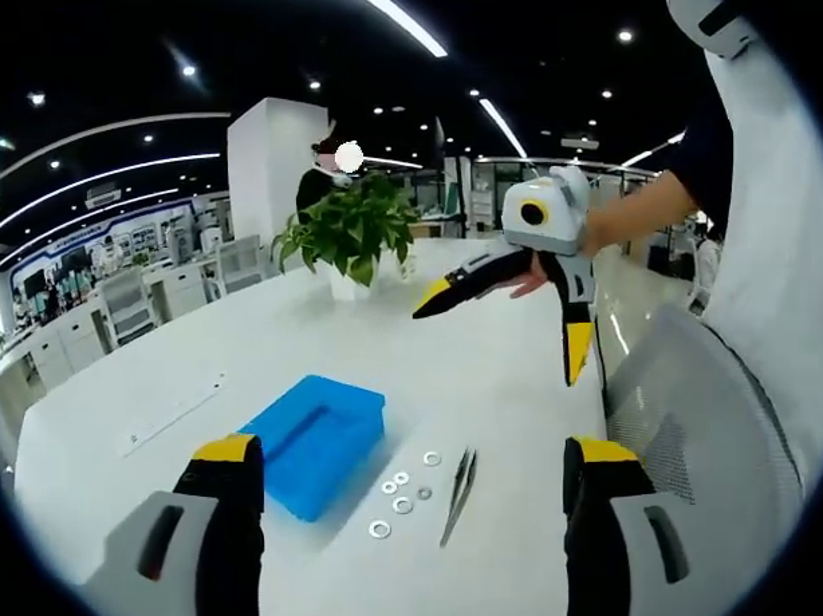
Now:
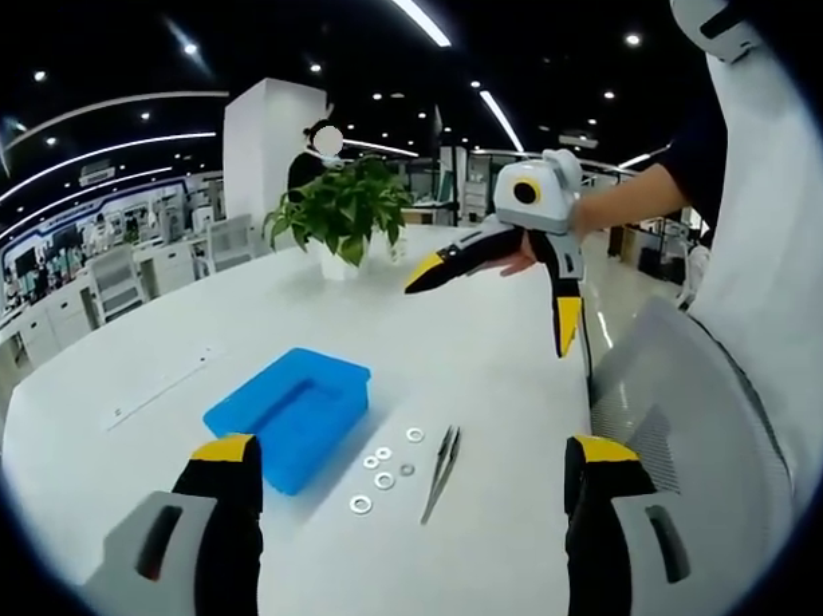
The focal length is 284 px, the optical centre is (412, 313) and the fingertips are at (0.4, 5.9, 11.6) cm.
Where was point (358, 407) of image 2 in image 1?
[374, 433]
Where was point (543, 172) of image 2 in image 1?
[550, 191]
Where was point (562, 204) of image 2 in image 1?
[570, 224]
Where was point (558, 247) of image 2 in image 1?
[567, 268]
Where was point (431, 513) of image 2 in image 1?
[450, 536]
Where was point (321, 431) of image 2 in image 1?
[338, 459]
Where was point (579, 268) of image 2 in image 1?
[590, 290]
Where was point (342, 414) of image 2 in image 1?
[358, 440]
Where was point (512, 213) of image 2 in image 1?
[520, 235]
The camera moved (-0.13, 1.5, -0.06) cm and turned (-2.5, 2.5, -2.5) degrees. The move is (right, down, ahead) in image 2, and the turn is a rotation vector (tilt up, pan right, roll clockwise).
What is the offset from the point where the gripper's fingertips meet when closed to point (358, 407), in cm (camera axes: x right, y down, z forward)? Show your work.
In image 1: (374, 433)
Lens distortion: too large to triangulate
Depth by eye ≈ 30.7 cm
Right of the camera ≈ -6.1 cm
Down from the camera ≈ 10.8 cm
From the fingertips = (right, down, depth) - fingertips = (-6.1, 10.8, 30.7) - (0.4, 5.9, 11.6) = (-6.5, 4.9, 19.1) cm
If I closed now, would that point be between the fingertips? no
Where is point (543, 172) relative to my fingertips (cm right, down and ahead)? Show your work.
In image 1: (550, 191)
Lens distortion: too large to triangulate
Depth by eye ≈ 21.4 cm
Right of the camera ≈ 11.9 cm
Down from the camera ≈ -12.8 cm
From the fingertips = (right, down, depth) - fingertips = (11.9, -12.8, 21.4) - (0.4, 5.9, 11.6) = (11.5, -18.7, 9.8) cm
If I closed now, would that point be between the fingertips? no
